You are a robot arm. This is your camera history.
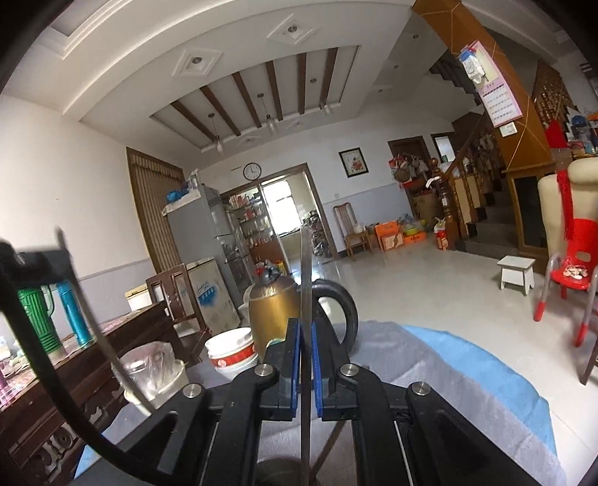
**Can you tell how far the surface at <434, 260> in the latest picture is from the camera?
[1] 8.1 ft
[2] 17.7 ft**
1

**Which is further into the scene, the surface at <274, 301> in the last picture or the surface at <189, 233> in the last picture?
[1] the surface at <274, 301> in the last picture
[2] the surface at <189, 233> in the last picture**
2

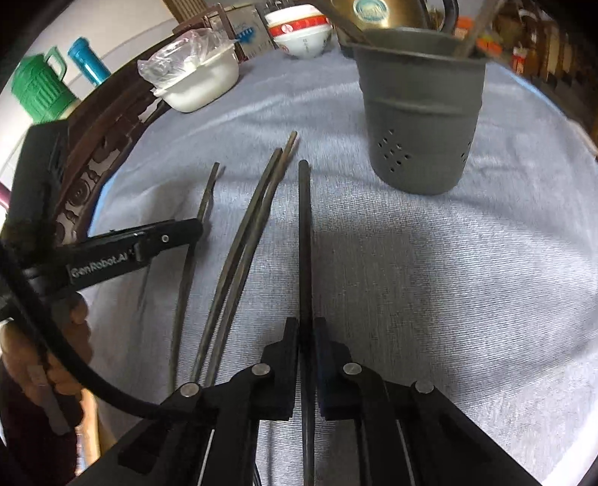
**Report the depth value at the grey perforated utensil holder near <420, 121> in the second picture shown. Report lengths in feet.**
0.3 ft.

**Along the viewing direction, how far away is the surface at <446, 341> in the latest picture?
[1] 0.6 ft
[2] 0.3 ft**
2

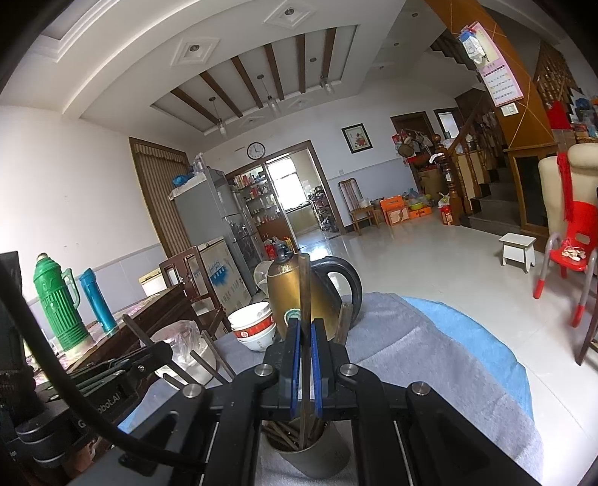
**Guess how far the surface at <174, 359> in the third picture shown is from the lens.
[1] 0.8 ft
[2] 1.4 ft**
2

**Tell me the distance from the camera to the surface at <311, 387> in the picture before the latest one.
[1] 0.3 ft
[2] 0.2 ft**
1

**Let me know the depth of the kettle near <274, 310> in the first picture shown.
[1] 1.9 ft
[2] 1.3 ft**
2

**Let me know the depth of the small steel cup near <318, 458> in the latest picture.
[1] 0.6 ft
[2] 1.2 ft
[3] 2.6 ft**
1

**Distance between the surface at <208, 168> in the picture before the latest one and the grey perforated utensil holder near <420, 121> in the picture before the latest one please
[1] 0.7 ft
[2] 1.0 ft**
1

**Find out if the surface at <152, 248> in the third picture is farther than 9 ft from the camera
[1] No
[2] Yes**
1

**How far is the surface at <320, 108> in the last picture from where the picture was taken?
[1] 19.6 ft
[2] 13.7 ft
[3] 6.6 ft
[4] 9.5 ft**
2

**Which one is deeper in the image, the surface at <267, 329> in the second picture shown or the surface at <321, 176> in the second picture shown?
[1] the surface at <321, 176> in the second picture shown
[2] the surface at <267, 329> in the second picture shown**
1

